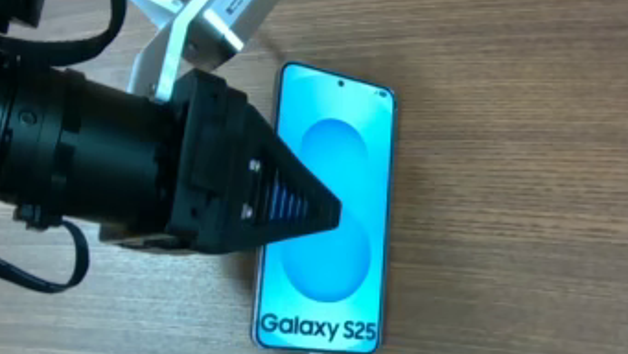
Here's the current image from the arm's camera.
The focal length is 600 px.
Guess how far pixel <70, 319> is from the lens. It's roughly 0.365 meters from the lens.
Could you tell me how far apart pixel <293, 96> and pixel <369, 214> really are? The distance is about 0.068 meters.
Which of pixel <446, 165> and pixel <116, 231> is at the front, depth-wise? Pretty sure it's pixel <116, 231>.
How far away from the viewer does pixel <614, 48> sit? Looks like 0.320 meters.
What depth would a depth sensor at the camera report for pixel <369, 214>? 0.296 meters, roughly.
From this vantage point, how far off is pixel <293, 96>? Depth: 0.289 meters.
